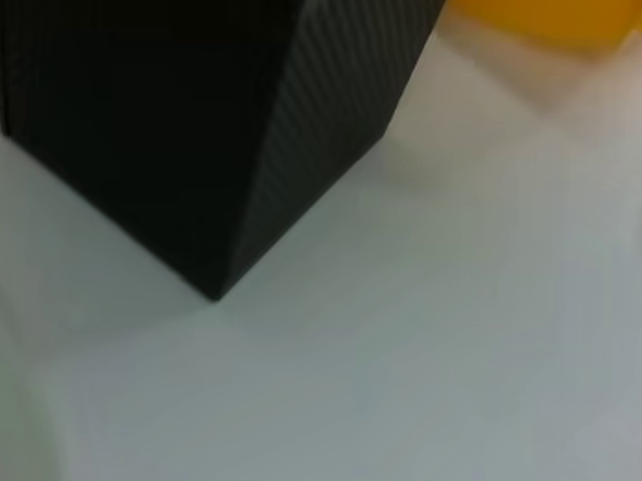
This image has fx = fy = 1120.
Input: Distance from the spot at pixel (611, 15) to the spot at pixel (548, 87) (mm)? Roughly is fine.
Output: ~47 mm
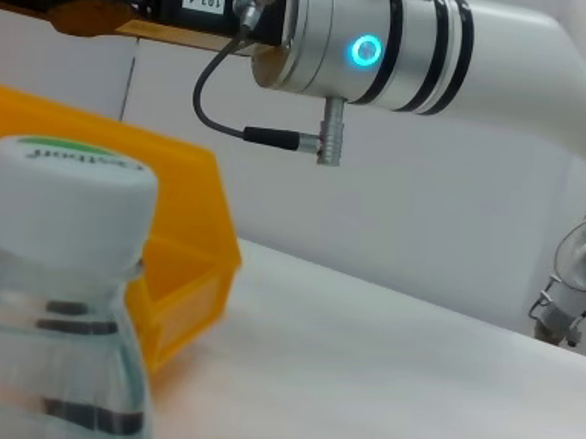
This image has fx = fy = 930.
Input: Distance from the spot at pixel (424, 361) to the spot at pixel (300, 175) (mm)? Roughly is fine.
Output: ~242 mm
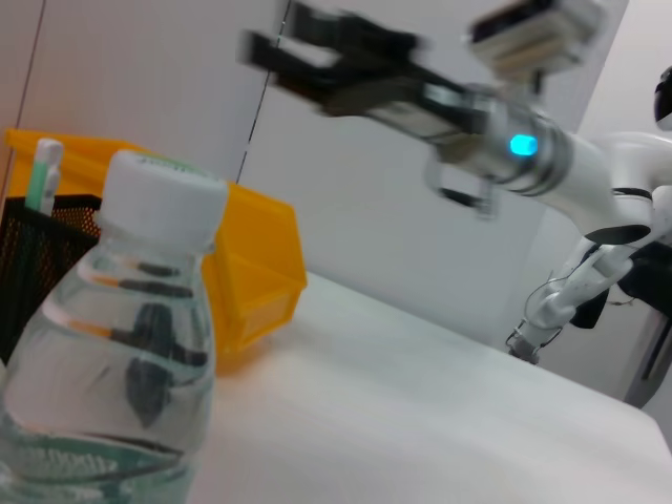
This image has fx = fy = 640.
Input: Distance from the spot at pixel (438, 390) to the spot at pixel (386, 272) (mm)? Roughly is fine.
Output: ~264 mm
